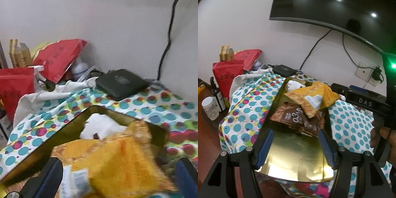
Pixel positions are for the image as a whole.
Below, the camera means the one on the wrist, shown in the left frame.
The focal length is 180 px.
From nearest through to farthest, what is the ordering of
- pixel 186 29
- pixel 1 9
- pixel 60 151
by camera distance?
pixel 60 151 → pixel 186 29 → pixel 1 9

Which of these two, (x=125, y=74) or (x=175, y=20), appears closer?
(x=175, y=20)

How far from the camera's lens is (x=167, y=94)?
1.311 ft

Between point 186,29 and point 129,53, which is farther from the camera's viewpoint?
point 129,53

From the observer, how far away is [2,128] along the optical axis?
1.646 feet

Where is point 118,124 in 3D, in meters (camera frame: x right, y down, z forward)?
(0.031, 0.041, 0.283)

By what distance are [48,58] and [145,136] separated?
1.618 feet

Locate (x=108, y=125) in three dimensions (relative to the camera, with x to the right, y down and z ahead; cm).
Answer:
(1.4, 4.0, 27.5)

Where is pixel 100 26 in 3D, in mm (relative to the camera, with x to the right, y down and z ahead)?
(-1, -224, 518)

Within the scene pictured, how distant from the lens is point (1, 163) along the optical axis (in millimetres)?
296

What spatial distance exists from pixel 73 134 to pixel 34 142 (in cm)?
10.0

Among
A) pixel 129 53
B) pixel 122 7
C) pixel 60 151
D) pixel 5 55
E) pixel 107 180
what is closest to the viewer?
pixel 107 180

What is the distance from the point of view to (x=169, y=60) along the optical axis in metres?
0.385

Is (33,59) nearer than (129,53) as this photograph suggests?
No

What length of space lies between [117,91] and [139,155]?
0.274 meters

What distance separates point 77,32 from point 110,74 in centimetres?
25.1

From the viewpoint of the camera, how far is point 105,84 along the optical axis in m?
0.451

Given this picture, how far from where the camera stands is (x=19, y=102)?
44.4 cm

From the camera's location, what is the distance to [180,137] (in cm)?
29.2

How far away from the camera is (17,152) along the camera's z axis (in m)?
0.320

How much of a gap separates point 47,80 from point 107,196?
0.454 metres

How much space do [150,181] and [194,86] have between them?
0.958 ft

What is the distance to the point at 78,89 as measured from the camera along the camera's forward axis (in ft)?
1.546
